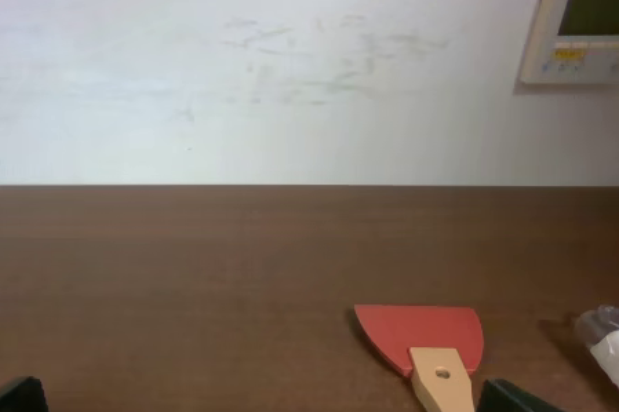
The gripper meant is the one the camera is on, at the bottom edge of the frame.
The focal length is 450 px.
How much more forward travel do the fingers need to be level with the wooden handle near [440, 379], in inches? 6 in
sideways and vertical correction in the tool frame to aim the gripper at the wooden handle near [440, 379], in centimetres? right: 12 cm, down: 14 cm
